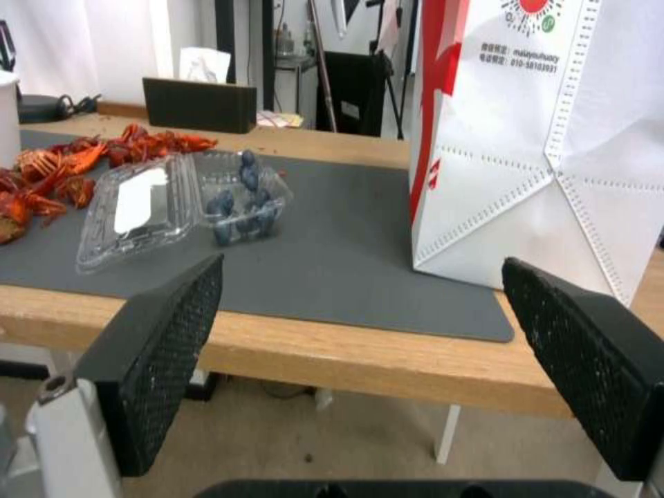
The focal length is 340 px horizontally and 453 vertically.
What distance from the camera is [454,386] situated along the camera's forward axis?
240mm

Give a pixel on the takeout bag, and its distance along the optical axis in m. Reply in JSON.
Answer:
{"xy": [547, 139], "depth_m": 0.270}

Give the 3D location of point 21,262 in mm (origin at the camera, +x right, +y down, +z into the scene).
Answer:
(-286, 7, 303)

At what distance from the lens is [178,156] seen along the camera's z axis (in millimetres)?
465

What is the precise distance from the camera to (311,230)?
0.402m

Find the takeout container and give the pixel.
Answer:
(244, 203)

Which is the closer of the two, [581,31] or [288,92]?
[581,31]

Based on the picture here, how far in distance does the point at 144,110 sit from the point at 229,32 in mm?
291

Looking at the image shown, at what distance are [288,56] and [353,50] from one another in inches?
35.85

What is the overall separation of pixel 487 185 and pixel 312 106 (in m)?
2.398

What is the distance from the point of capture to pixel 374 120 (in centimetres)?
229.8

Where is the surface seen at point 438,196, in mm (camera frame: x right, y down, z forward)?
(97, -39, 310)

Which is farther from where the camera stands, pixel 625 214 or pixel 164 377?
pixel 625 214

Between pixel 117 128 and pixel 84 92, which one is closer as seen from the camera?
pixel 117 128

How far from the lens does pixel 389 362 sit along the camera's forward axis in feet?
0.800

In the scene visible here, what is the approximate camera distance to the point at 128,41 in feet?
2.554

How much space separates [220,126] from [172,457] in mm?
783

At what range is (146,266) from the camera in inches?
12.33

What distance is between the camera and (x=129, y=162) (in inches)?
19.85
